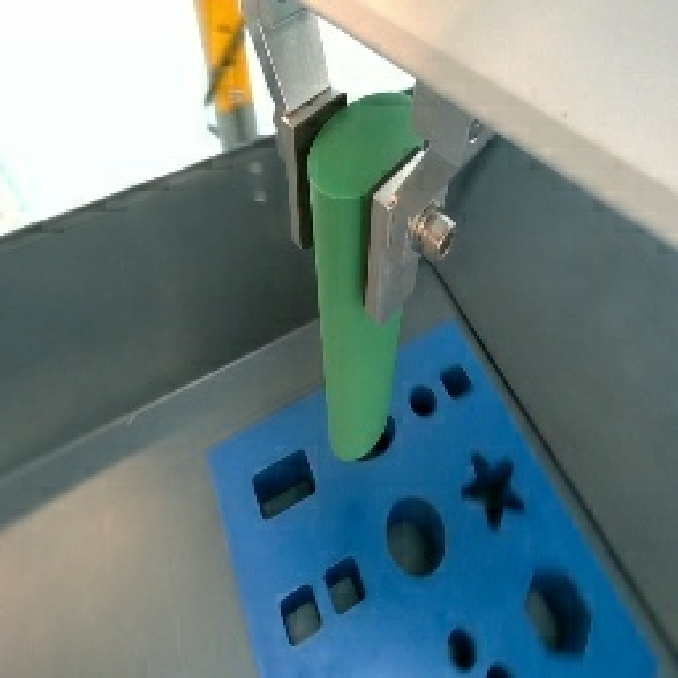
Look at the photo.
Distance from camera: which is greater, the board at (531, 531) or the surface at (599, 231)?
A) the surface at (599, 231) B) the board at (531, 531)

A

Now find how far the board at (531, 531) is from the surface at (599, 231).
A) 7.9 in B) 13.3 in

A

For this image, determine the depth of the surface at (75, 48).
A) 6.6 in B) 27.2 in C) 13.4 in D) 3.2 in

C

Measure the straight-line distance from the surface at (75, 48) to the surface at (607, 565).
A) 7.7 in B) 21.2 in C) 12.8 in

B

Estimate the camera's range to the surface at (583, 56).
A) 4.8 in B) 2.4 in C) 1.2 in D) 9.7 in

B

Which is nearer to us in this shot, the surface at (607, 565) or the surface at (467, 621)?
A) the surface at (467, 621) B) the surface at (607, 565)

A

what is distance of the surface at (403, 607) to the camera
A) 5.2 in B) 10.7 in

B

Is the surface at (99, 462) nearer than 20 in to the camera or not?
A) Yes B) No

A

